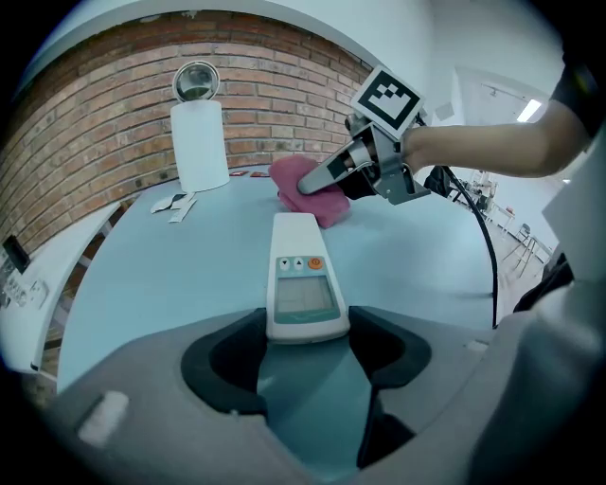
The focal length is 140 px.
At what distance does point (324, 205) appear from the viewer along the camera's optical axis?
0.675ft

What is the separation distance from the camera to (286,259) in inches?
4.80

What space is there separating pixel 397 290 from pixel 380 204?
0.23 m

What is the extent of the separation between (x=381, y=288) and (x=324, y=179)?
0.14 m

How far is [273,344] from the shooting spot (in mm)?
83

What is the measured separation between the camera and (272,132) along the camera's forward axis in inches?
20.91

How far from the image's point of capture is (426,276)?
0.13 m

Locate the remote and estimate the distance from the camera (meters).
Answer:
[301, 276], 0.112 meters

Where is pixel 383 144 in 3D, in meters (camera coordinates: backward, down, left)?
(-0.123, -0.097, -0.081)

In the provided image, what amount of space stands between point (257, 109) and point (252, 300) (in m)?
0.67

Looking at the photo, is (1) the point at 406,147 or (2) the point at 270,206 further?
(2) the point at 270,206

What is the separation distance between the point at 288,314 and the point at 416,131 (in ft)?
0.78

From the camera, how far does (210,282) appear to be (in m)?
0.12

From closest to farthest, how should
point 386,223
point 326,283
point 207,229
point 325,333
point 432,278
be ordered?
1. point 325,333
2. point 326,283
3. point 432,278
4. point 207,229
5. point 386,223

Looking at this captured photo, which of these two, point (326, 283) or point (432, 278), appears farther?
point (432, 278)

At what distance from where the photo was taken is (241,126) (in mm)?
454

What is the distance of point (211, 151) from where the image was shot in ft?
0.90

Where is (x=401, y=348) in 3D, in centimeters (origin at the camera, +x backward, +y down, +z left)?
(-4.6, 4.8, -4.2)
